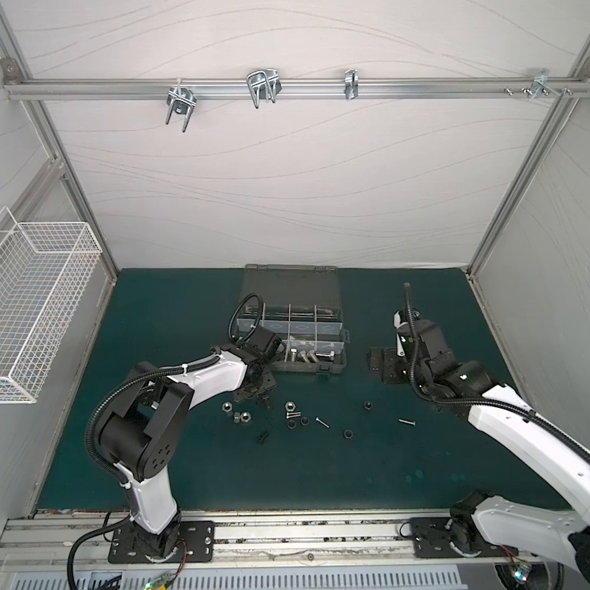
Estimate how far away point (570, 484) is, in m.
0.447
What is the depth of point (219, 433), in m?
0.897
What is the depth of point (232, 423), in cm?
90.5
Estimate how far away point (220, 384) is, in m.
0.621
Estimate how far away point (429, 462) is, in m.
0.871
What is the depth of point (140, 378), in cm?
48.9
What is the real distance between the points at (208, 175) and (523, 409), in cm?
87.0
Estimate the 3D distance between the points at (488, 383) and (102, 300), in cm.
110.9
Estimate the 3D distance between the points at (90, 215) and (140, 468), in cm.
84.9
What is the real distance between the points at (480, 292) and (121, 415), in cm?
117.4
